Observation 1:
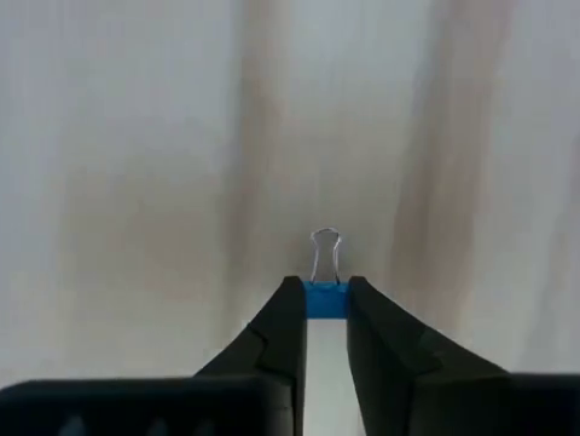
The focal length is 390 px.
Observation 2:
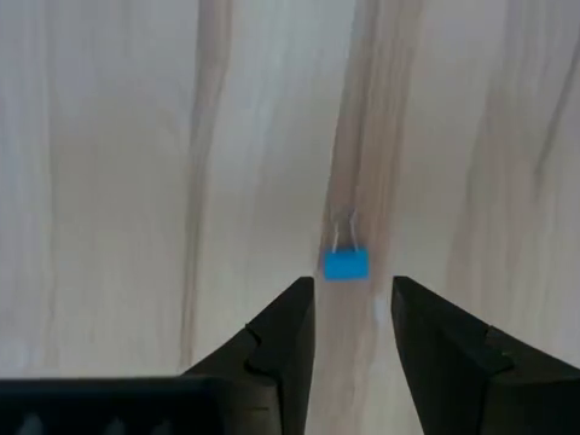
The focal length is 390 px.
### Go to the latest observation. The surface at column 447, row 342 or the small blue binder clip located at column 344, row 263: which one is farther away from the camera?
The small blue binder clip located at column 344, row 263

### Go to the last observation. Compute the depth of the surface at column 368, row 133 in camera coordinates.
12.9 cm

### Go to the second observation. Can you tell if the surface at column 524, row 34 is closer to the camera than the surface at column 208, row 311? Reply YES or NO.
YES

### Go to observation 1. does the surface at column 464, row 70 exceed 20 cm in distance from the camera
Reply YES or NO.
NO

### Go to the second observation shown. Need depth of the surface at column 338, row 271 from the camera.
14.0 cm

